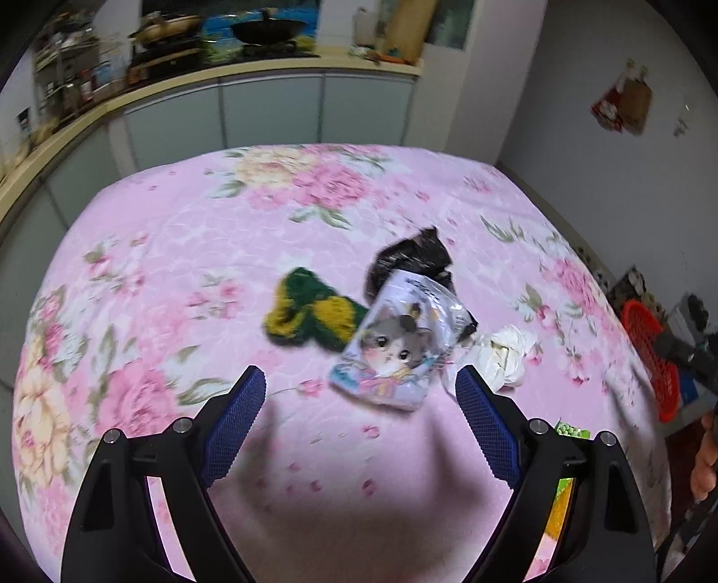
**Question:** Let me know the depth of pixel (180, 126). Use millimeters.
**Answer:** Close to 668 mm.

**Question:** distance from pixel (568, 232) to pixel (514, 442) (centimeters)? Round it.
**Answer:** Approximately 226 cm.

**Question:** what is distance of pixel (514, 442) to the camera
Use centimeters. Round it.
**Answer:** It's roughly 6 cm from the lens.

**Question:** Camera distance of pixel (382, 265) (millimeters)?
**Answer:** I'd say 176 mm.

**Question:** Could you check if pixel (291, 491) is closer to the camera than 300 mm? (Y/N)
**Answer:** Y

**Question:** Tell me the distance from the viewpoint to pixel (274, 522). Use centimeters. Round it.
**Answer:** About 10 cm from the camera.

